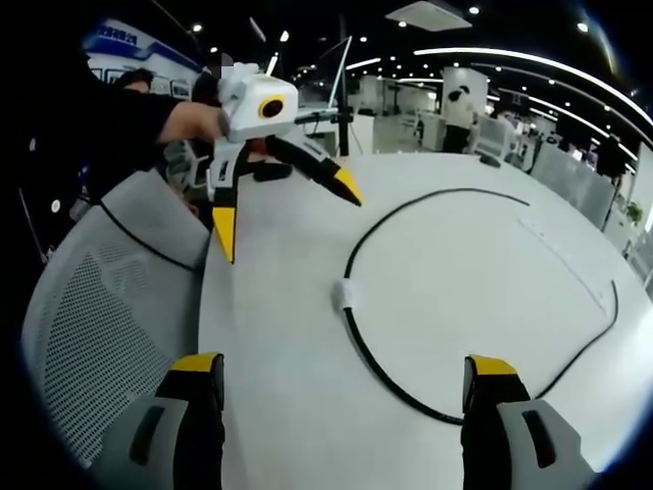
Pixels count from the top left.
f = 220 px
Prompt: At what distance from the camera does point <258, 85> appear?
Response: Looks like 143 mm.

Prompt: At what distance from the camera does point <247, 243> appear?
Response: Looks like 299 mm.

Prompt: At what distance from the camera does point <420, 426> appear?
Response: Looks like 118 mm.

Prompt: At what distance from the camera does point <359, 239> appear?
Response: Looks like 298 mm.

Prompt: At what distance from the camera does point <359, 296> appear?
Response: Looks like 223 mm.

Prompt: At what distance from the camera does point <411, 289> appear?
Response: Looks like 226 mm.

